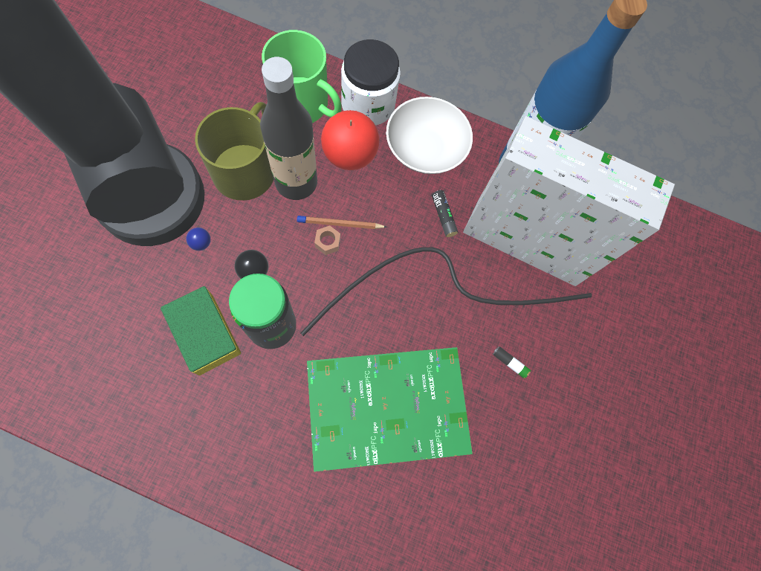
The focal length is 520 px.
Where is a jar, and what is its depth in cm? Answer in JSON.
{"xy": [262, 311], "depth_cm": 55.3}
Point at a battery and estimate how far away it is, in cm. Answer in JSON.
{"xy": [511, 362], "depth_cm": 67.4}
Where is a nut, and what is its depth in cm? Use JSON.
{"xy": [323, 233], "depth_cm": 71.0}
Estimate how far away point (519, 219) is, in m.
0.638
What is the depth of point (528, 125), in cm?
55.8
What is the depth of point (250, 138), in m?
0.730
